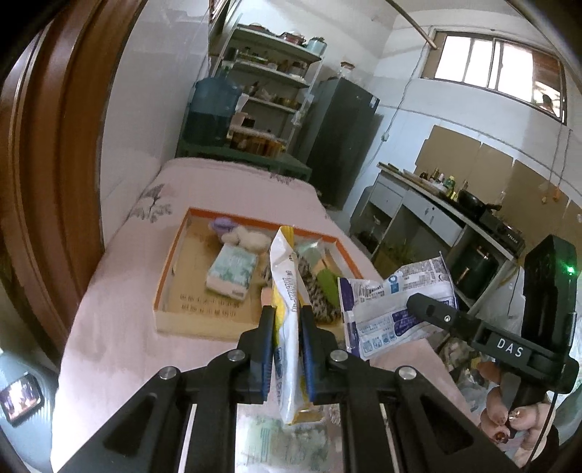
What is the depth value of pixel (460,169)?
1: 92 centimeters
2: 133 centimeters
2
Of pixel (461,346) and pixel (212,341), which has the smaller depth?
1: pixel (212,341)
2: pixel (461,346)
1
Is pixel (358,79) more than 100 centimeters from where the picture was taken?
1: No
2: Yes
2
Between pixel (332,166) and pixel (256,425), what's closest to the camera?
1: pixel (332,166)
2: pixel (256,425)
2
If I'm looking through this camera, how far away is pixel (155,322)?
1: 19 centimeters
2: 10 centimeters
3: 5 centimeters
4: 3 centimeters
1
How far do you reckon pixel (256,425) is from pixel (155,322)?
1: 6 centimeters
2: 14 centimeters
2
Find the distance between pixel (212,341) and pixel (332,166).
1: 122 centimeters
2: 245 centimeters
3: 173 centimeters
2
